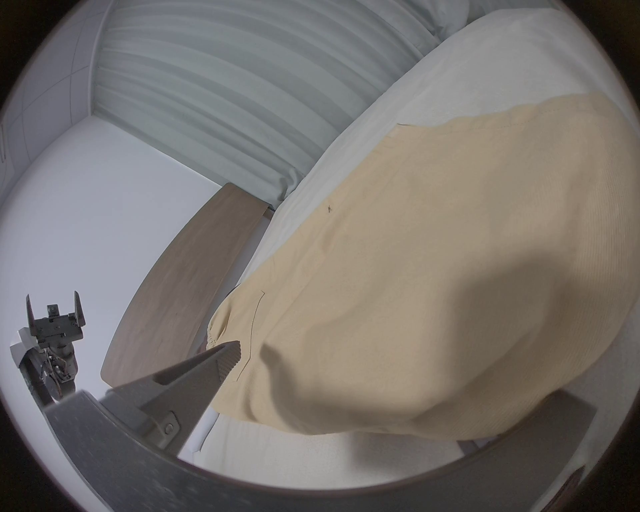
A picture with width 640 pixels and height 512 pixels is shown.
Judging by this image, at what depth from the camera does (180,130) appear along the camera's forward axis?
0.859m

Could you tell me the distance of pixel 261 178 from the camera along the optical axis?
1146mm

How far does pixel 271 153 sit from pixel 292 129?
23.7 centimetres

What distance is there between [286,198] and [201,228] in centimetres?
60.6

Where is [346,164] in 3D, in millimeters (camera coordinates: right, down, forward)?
(55, -187, 323)

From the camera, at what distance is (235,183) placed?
1.169 meters

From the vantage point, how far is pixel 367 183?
154 millimetres

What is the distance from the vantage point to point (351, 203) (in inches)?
6.03

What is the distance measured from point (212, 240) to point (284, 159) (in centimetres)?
69.9

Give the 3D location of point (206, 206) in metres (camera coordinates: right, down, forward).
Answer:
(-0.779, -0.348, 1.044)

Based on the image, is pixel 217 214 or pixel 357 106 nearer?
pixel 357 106

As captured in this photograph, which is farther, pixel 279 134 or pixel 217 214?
pixel 217 214

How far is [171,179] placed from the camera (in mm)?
986

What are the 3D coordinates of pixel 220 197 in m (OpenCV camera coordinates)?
(-0.724, -0.438, 1.131)

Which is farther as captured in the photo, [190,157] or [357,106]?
[190,157]

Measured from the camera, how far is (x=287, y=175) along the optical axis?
1137 millimetres

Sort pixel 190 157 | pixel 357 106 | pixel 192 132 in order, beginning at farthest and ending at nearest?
pixel 190 157, pixel 192 132, pixel 357 106

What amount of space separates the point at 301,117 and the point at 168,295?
121.2 centimetres

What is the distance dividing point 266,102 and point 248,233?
831 mm

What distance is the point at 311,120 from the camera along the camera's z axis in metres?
0.828

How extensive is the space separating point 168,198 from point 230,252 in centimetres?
63.5

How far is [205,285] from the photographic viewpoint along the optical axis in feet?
2.776

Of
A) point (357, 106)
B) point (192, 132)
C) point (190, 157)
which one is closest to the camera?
point (357, 106)
